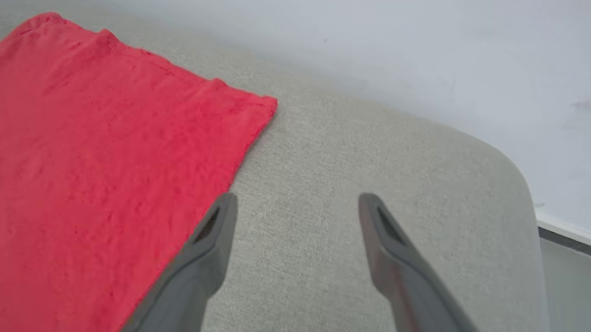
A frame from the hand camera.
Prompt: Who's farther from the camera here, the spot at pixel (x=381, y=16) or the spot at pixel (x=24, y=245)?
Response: The spot at pixel (x=381, y=16).

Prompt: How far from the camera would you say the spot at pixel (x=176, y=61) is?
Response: About 39.6cm.

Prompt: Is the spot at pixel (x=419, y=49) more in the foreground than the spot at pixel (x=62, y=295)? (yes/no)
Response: No.

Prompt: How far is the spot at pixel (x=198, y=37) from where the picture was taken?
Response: About 44.0cm.

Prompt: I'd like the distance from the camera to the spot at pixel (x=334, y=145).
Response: About 36.1cm.

